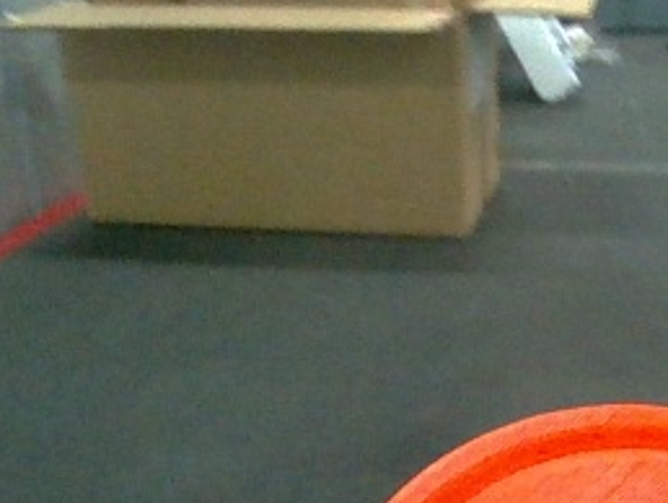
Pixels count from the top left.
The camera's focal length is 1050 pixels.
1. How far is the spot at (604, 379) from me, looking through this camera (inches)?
32.0 inches
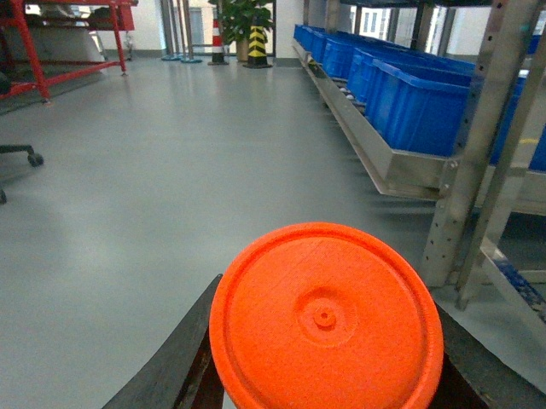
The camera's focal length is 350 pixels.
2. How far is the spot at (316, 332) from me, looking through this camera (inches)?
2.6 inches
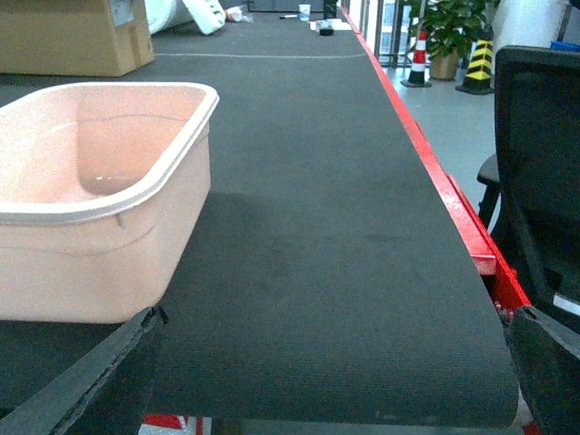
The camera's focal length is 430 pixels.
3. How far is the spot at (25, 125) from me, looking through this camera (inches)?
19.6 inches
